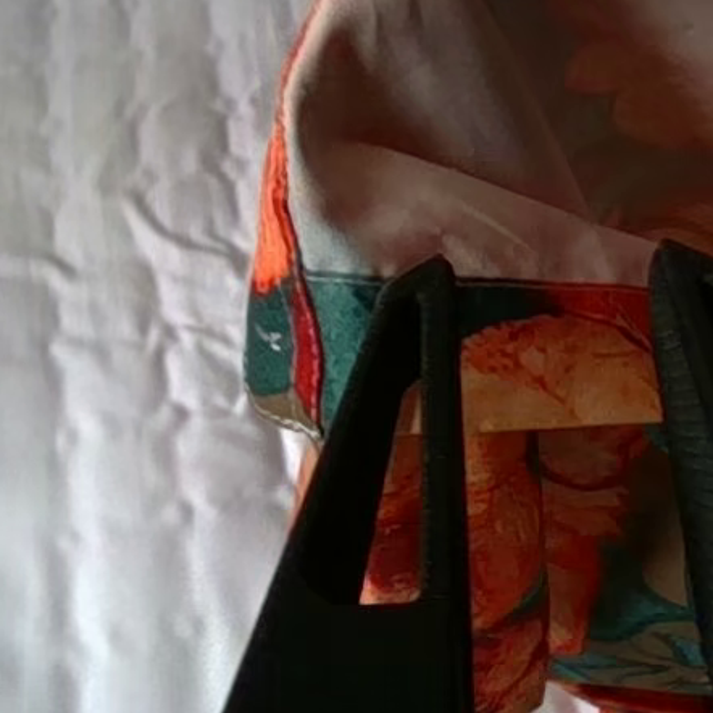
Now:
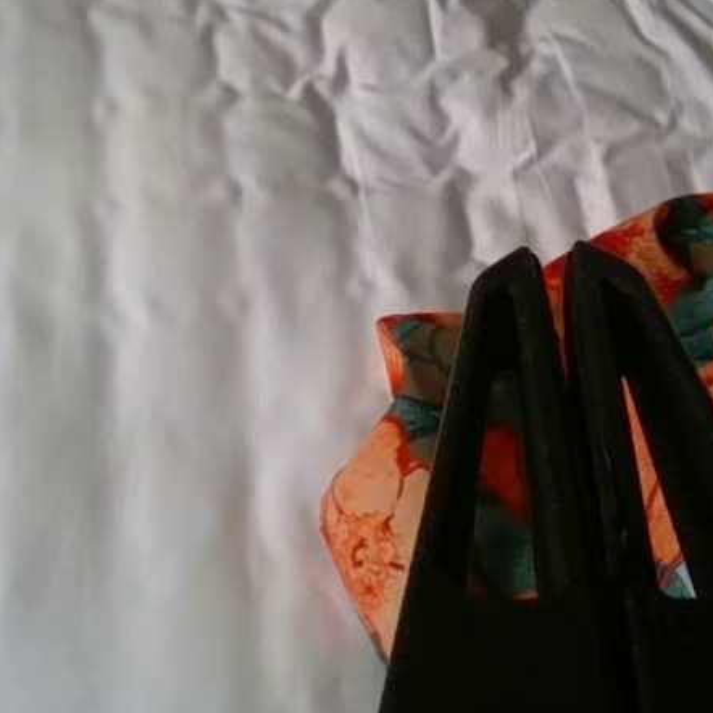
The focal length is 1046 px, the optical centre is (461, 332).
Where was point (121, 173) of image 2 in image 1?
[82, 503]
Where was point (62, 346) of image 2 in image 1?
[28, 686]
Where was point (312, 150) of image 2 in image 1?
[258, 462]
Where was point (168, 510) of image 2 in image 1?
out of view
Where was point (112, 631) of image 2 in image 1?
out of view
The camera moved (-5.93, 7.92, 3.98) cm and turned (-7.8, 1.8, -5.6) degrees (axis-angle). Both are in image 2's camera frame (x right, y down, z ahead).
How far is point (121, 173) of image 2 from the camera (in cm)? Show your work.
In image 1: (82, 503)
Lens distortion: small
Without the rotation = (82, 503) rotated by (7.8, -1.8, 5.6) degrees = (41, 321)
Disparity in y = 321 − 173 = 148 px
Pixels from centre = 321 − 332 = -11 px
Depth = (focal length × move down − pixels from centre × move ahead) / disparity = (1046 × 7.92 − (-11) × 3.98) / 148 = (8284.32 − (-43.78)) / 148 = 8328.1 / 148 = 56.3 cm
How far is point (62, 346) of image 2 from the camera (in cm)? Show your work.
In image 1: (28, 686)
Lens distortion: small
Without the rotation = (28, 686) rotated by (7.8, -1.8, 5.6) degrees = (-21, 493)
Disparity in y = 493 − 346 = 147 px
Pixels from centre = 493 − 332 = 161 px
Depth = (focal length × move down − pixels from centre × move ahead) / disparity = (1046 × 7.92 − 161 × 3.98) / 147 = (8284.32 − 640.78) / 147 = 7643.54 / 147 = 52.0 cm
